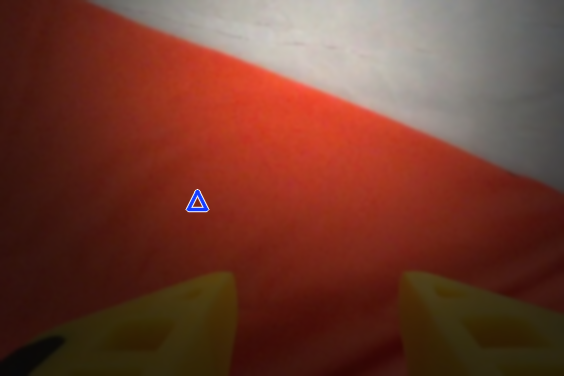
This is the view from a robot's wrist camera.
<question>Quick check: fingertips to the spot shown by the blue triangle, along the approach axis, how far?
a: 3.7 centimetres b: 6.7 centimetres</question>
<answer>b: 6.7 centimetres</answer>
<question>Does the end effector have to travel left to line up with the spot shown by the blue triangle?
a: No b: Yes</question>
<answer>b: Yes</answer>
